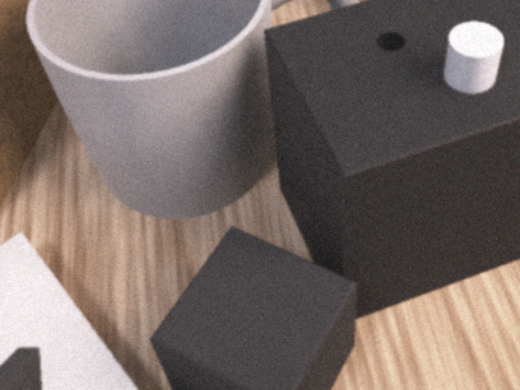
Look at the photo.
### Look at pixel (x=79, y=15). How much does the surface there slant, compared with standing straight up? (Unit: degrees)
2

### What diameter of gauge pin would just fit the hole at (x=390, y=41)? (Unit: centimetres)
0.8

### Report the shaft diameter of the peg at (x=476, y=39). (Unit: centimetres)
1.2

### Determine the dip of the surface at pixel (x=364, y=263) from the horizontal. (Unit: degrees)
90

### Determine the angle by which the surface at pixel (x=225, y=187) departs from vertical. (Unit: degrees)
5

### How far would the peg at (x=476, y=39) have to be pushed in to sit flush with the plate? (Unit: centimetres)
1.2

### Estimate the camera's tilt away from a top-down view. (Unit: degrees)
37

